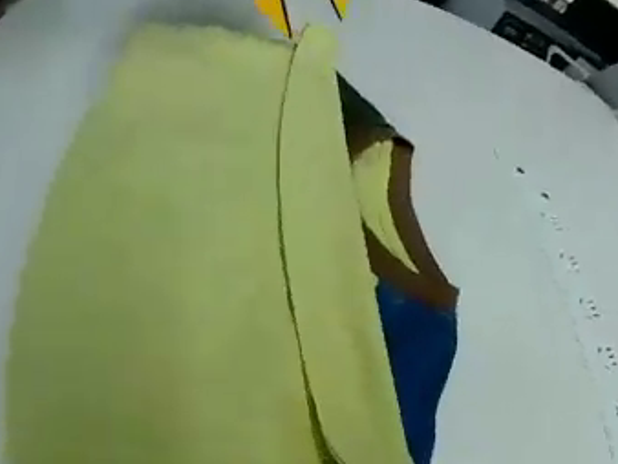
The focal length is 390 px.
quick q: the surface at 505,426 farther from cam than the surface at 344,167?
No

quick q: the surface at 302,168 farther from cam than the surface at 145,388?
Yes

quick q: the surface at 394,410 farther from cam than the surface at 516,282?
No

Find out if the surface at 262,417 is farther than 230 mm from the camera
No

In three-dimensional space, how far apart are the surface at 505,426 and the surface at 516,282?
102 mm

Next, the distance between the surface at 394,410 and the surface at 145,388.
103 mm

